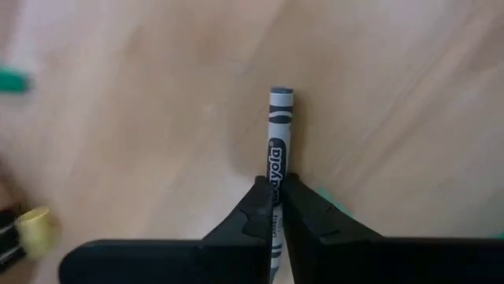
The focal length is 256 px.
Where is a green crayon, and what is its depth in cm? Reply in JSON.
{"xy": [12, 79], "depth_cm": 10.3}
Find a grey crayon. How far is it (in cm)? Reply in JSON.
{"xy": [281, 130], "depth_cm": 9.2}
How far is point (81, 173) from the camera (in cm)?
11.7
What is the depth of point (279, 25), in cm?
8.8
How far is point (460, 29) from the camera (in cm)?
8.2
